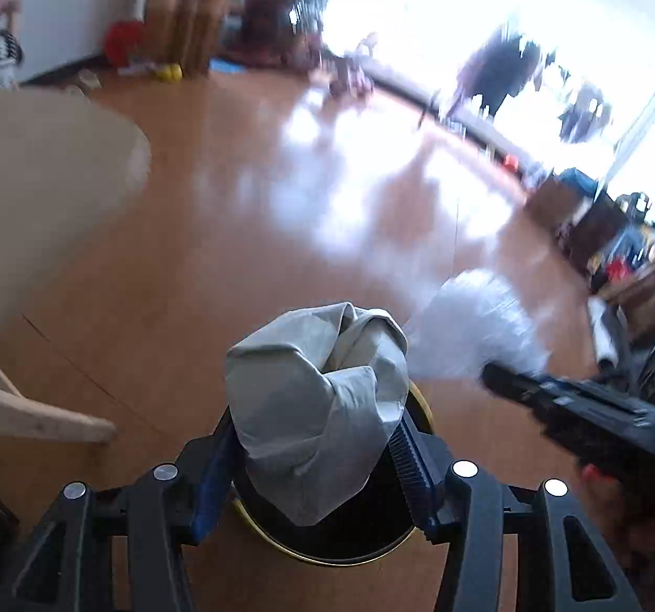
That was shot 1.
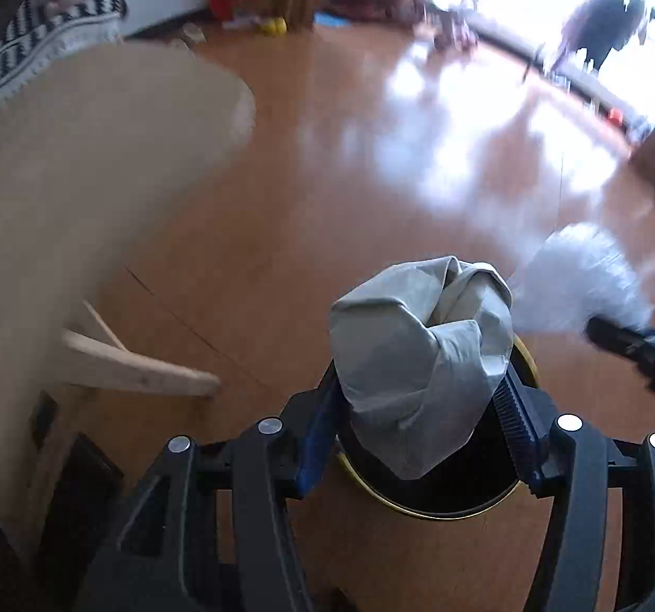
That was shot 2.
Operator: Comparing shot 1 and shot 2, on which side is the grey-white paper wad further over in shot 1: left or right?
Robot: left
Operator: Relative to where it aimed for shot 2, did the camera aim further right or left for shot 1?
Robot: right
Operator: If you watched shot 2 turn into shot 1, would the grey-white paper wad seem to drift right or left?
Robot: left
